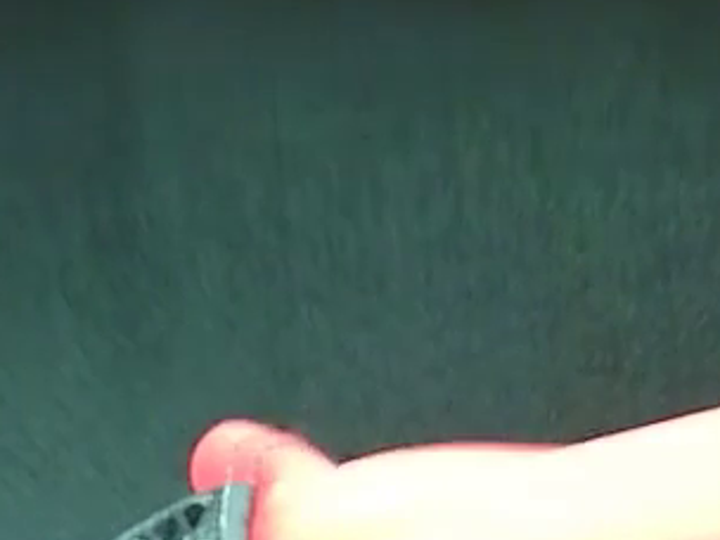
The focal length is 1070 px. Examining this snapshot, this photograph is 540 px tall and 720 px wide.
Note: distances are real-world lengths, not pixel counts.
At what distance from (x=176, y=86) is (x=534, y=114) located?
0.082 meters

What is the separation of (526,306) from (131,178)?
0.094 meters

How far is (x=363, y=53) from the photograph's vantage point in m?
0.248

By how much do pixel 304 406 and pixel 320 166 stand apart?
54 millimetres

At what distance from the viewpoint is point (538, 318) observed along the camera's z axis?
23.3cm

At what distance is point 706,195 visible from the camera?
0.765ft

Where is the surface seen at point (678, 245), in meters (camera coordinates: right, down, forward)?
(0.068, -0.005, 0.232)

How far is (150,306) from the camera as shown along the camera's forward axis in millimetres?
244

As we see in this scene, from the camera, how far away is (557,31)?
0.244 meters

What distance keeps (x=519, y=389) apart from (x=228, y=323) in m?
0.066

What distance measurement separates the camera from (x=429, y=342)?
235 millimetres

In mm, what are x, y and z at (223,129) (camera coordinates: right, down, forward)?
(-31, -32, 248)

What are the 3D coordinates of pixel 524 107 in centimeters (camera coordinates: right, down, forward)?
(3.6, -3.6, 24.1)

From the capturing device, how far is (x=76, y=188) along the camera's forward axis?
0.250 metres

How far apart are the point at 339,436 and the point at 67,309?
0.228 ft

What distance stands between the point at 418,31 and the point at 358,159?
32 millimetres

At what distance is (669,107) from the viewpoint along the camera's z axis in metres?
0.238

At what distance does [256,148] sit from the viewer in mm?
247
